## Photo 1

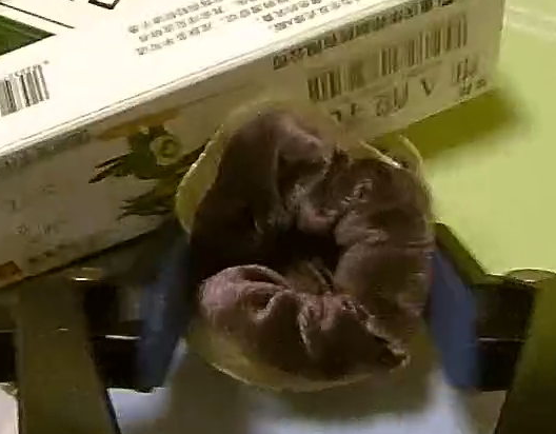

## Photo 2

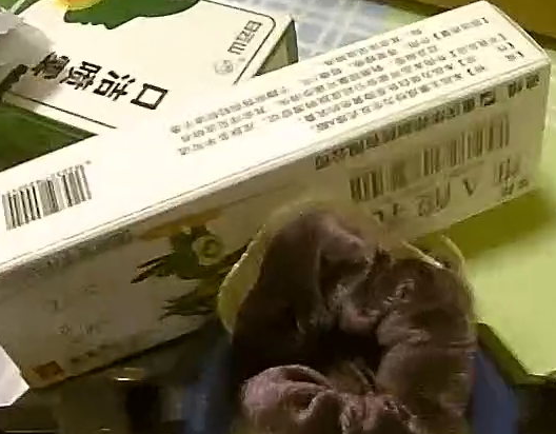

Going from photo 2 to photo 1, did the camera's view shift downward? yes
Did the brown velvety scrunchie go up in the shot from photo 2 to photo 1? yes
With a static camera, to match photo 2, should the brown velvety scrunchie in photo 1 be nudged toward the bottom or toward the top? toward the bottom
